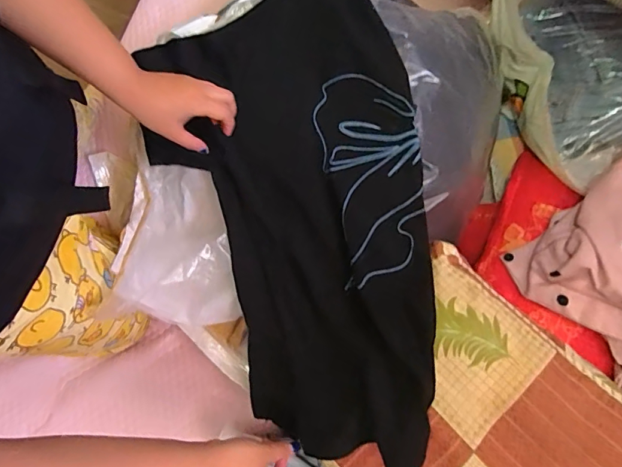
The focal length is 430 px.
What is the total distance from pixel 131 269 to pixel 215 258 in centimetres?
11.6

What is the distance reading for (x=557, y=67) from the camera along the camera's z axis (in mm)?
671

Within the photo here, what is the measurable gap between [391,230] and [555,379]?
0.239 m

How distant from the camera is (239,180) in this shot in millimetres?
565

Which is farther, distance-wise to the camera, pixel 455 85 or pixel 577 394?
pixel 455 85

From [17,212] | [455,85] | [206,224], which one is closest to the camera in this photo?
[17,212]

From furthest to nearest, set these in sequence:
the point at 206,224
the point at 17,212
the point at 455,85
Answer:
the point at 206,224
the point at 455,85
the point at 17,212

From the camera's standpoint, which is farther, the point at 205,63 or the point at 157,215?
the point at 157,215

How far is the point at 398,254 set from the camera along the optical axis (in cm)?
54.0

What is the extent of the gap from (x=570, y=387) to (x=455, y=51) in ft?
1.395

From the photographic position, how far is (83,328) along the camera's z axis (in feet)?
1.860

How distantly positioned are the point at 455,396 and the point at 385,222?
211 mm

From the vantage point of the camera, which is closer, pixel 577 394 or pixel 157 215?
pixel 577 394

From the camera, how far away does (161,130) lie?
480 mm

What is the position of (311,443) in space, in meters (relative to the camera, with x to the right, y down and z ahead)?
(-0.002, 0.279, 0.595)

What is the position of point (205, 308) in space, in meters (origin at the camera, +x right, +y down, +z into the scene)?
(-0.148, 0.102, 0.600)

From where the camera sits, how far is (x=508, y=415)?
1.630 ft

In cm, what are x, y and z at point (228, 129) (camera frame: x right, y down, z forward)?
(-10.1, -12.6, 51.2)

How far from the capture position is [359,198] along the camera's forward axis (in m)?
0.547

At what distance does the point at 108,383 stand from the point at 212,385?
0.177 m

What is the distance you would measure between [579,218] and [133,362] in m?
0.721

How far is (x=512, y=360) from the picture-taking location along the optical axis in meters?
0.505

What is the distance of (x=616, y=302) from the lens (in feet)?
1.738
